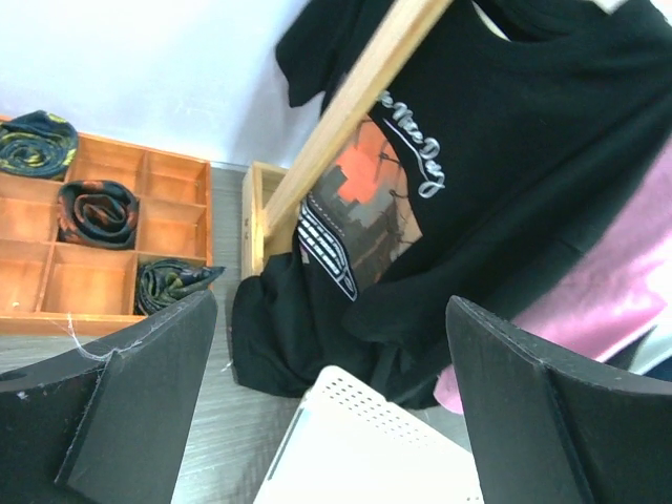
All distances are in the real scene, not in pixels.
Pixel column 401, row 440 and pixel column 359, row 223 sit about 301mm from each other.
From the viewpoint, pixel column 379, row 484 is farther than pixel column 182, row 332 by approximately 407mm.
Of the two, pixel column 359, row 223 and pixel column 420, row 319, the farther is pixel column 359, row 223.
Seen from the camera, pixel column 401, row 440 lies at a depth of 547mm.
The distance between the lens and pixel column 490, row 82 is 305mm.
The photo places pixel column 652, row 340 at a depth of 392mm.
